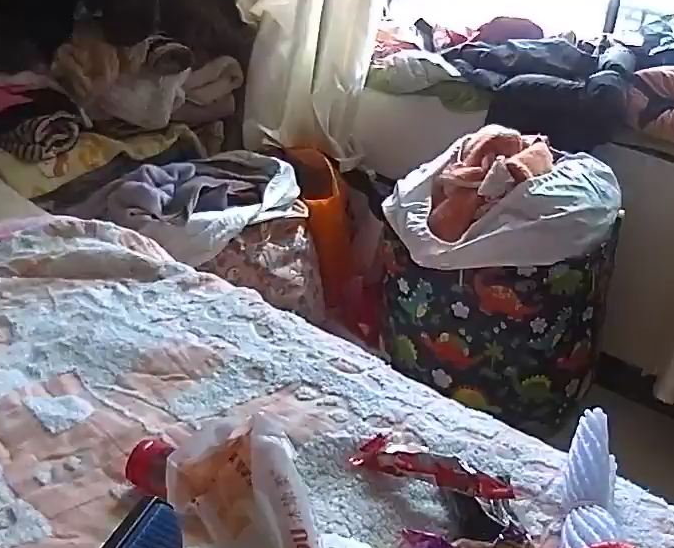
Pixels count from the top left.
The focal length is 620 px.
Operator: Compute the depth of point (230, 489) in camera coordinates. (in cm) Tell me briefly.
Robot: 25.7 cm.
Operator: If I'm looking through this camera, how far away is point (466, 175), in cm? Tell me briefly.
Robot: I'd estimate 124.2 cm.
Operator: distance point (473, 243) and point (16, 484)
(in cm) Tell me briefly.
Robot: That's roughly 96.1 cm.
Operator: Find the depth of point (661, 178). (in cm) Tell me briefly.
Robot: Somewhere near 132.3 cm.
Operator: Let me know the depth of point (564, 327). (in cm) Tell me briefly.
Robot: Close to 119.4 cm.
